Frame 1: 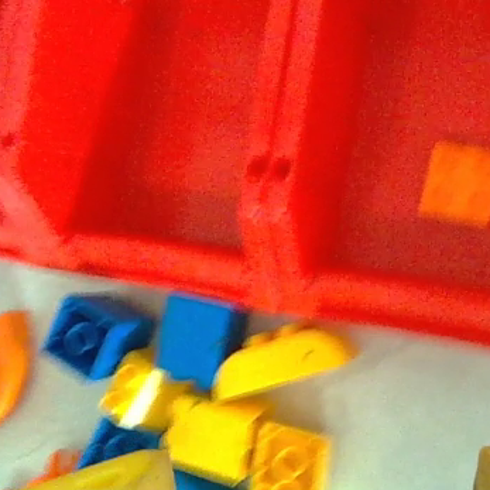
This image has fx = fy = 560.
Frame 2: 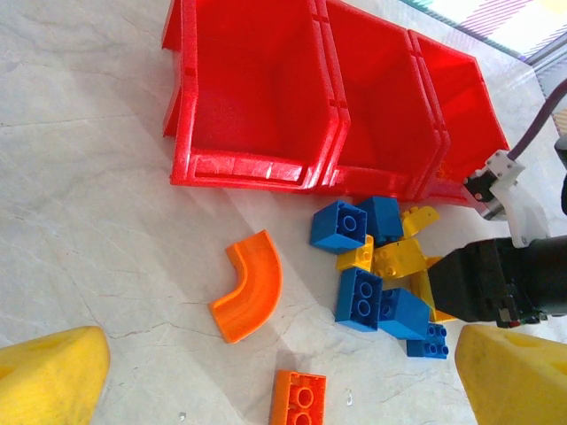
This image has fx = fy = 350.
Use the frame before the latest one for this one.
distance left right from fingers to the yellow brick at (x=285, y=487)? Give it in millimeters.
left by 15
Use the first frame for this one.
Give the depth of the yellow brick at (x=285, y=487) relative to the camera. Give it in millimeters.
257
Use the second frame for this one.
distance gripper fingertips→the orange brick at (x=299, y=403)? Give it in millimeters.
179
